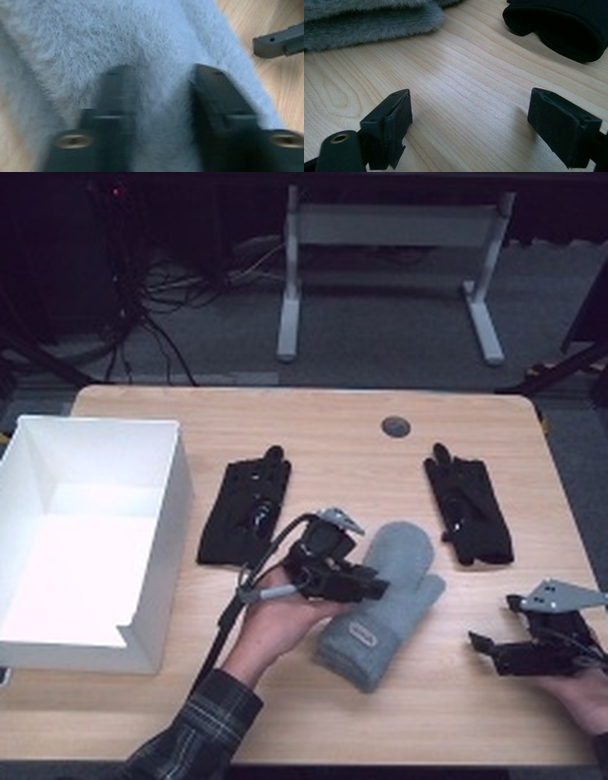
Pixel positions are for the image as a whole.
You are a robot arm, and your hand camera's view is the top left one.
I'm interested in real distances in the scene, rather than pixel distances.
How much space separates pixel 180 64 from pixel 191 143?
30 millimetres

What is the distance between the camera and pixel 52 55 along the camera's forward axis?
11.9 centimetres

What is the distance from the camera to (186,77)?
4.57 inches

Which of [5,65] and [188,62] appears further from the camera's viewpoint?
[5,65]

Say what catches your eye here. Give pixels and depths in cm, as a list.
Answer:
- grey mitten (80,11): 12.3 cm

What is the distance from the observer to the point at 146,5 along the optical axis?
5.08 inches

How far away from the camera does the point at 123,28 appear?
0.122 metres

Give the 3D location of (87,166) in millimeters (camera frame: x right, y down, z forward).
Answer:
(-13, 17, 66)

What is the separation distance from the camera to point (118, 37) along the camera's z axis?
12.2 centimetres

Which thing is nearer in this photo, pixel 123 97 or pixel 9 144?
pixel 123 97

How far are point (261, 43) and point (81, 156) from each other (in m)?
0.175

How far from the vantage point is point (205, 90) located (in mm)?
99

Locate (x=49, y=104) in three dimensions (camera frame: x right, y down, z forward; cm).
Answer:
(-4.4, 0.8, 13.7)

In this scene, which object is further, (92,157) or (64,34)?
(64,34)

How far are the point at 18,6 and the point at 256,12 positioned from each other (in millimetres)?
194

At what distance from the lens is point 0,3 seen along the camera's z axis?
0.123 meters

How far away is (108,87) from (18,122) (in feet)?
0.218

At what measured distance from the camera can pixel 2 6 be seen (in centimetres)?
12.3
